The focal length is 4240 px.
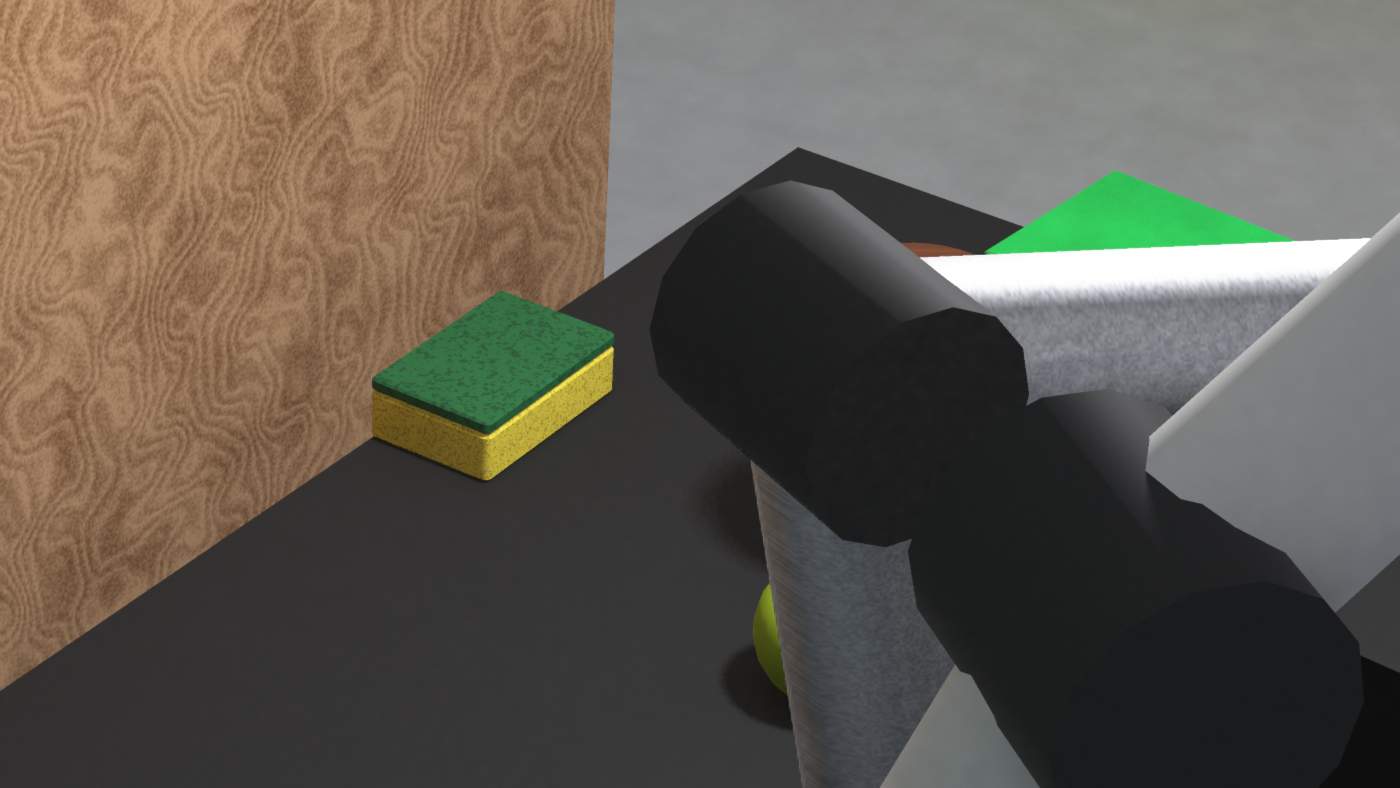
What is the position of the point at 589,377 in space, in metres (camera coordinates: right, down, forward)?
(-0.048, -0.007, 1.824)

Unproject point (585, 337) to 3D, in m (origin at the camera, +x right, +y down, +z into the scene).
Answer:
(-0.049, -0.024, 1.828)

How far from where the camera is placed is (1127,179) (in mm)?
1886

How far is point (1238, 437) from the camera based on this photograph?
75.7 centimetres

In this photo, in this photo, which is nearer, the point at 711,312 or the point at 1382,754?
the point at 711,312

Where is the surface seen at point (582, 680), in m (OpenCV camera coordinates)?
(-0.046, 0.112, 1.661)

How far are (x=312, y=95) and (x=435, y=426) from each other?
0.647ft

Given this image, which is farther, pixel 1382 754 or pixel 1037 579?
pixel 1382 754

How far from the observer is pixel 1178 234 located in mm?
1845

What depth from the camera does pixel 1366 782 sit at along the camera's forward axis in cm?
151.8

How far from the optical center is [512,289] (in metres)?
2.101

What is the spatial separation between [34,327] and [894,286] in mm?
894

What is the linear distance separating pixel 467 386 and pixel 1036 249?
25.3 centimetres

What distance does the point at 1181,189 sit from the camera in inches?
135.12

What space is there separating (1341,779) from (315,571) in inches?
17.21

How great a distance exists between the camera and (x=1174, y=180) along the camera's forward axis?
3.445 m

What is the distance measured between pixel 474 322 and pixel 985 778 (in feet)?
3.538

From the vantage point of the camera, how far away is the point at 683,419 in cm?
183.1

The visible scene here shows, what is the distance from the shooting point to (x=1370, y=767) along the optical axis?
151.4 cm

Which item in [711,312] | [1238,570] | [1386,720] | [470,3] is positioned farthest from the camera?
[470,3]

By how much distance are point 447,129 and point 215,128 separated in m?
0.184

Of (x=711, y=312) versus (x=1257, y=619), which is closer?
(x=1257, y=619)

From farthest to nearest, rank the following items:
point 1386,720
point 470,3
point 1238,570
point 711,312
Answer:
point 470,3, point 1386,720, point 711,312, point 1238,570
